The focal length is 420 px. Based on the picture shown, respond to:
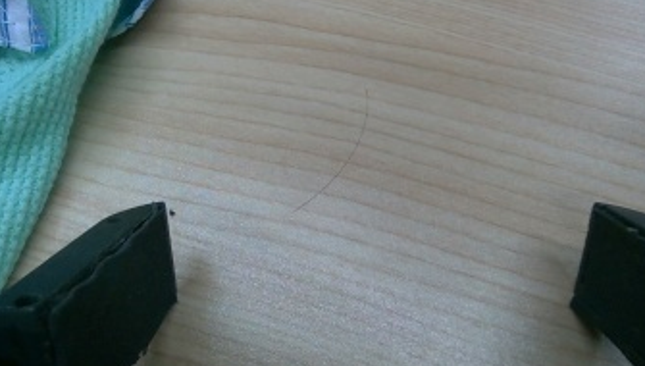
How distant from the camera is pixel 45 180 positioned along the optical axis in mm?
106

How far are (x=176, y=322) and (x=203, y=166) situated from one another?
0.040 meters

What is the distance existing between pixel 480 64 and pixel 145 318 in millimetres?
111

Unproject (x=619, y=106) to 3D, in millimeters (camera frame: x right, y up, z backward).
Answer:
(85, 22, -116)

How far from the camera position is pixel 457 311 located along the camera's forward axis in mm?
91

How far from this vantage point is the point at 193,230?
0.103 metres

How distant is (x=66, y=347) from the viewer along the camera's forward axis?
0.055 m

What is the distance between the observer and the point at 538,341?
8.8 cm

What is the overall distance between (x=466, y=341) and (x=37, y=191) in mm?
107

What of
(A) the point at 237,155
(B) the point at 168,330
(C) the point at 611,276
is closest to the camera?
(C) the point at 611,276

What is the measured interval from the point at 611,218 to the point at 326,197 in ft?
0.199

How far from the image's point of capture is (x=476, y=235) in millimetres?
99

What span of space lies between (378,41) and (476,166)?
51 mm

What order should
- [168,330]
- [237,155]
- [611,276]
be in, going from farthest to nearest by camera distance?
[237,155]
[168,330]
[611,276]

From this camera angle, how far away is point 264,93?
12.2 cm

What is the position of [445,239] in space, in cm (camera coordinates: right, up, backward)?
(3.0, -1.4, -9.9)

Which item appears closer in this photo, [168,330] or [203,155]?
[168,330]

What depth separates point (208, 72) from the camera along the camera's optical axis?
0.127m

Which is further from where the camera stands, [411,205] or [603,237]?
[411,205]

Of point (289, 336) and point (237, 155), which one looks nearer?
point (289, 336)

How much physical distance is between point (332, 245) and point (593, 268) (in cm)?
5.4

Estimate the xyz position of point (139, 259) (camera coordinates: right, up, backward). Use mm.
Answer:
(-31, -13, -72)

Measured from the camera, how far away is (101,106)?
122mm
